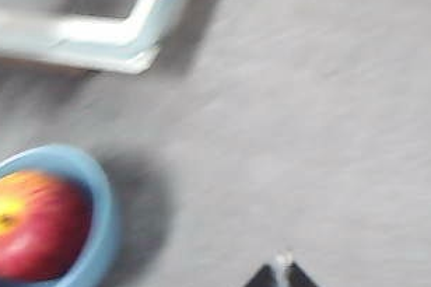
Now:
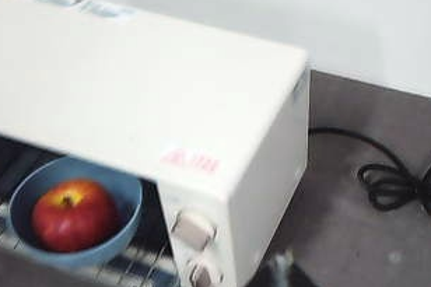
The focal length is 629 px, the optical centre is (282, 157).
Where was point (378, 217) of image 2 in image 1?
out of view
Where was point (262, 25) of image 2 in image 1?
out of view
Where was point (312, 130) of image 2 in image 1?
out of view
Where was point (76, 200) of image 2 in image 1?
out of view
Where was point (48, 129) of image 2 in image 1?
out of view
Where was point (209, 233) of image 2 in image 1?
out of view
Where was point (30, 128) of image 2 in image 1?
out of view
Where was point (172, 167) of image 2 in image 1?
out of view
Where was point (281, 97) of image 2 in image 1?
out of view
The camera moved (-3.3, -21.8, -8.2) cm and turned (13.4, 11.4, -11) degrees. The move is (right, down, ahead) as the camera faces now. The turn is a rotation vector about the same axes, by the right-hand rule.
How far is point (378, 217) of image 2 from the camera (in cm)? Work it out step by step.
In image 1: out of view, so can't triangulate
Depth ~ 73.7 cm
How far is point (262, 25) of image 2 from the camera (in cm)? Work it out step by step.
In image 1: out of view, so can't triangulate
Depth ~ 89.3 cm
